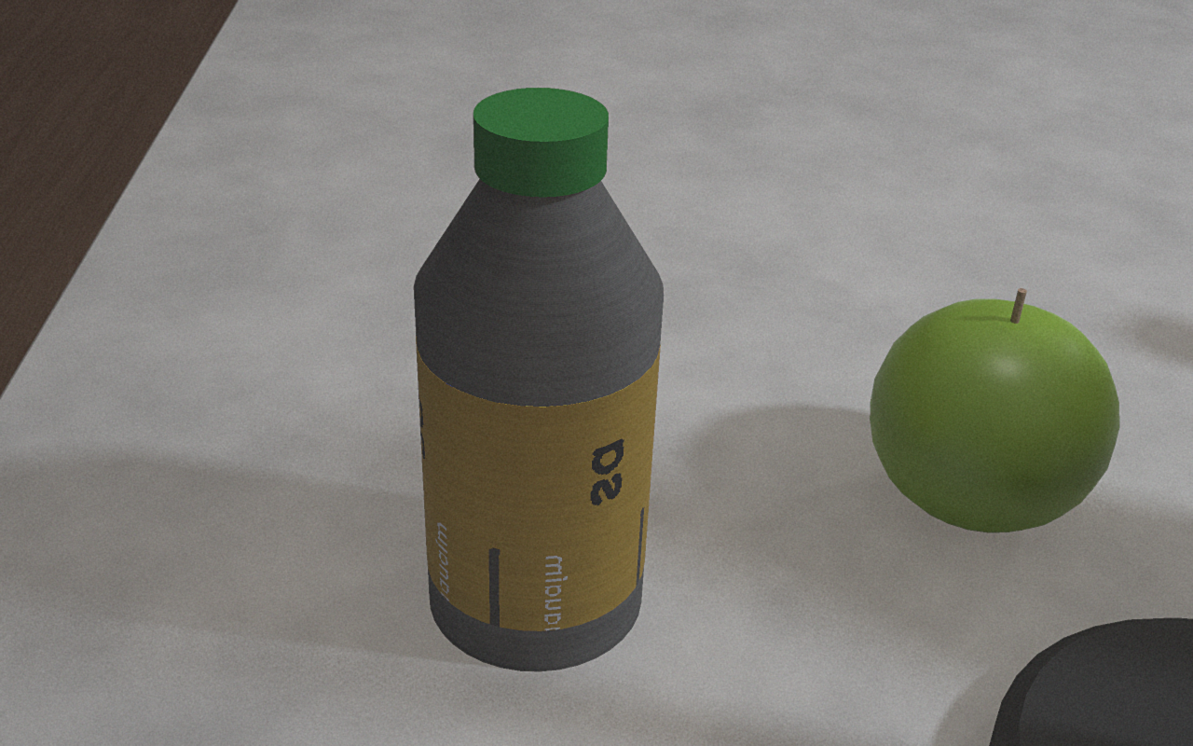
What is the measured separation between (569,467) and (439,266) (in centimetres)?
5.6

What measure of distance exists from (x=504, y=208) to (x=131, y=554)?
0.169m

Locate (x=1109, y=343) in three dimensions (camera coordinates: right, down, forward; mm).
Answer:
(192, -11, 492)

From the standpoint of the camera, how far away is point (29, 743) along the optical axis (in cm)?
32.2

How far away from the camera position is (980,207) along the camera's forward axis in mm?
583

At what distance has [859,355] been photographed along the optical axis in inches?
18.88

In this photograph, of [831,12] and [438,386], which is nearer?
[438,386]

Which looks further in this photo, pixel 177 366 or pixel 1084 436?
pixel 177 366

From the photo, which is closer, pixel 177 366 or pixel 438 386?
pixel 438 386

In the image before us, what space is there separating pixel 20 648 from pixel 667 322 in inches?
9.79

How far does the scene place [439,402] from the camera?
311mm

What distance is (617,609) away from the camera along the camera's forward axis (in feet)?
1.142

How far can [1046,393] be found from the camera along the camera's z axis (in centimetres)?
36.0

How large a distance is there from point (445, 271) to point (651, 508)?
0.435 ft

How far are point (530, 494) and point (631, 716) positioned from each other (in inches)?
2.65

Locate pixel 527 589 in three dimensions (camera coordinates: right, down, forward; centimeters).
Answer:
(-1.7, 5.4, 33.1)

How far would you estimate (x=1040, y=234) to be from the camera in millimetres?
563

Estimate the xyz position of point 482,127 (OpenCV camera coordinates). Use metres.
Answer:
(-0.025, -0.053, 0.284)

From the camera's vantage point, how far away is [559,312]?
0.955 ft

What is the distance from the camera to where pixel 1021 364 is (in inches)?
14.31

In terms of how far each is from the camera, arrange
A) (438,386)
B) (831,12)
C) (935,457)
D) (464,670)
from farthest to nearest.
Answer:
1. (831,12)
2. (935,457)
3. (464,670)
4. (438,386)

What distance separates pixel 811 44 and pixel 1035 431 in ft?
1.435

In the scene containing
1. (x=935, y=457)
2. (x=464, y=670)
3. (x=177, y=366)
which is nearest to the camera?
(x=464, y=670)
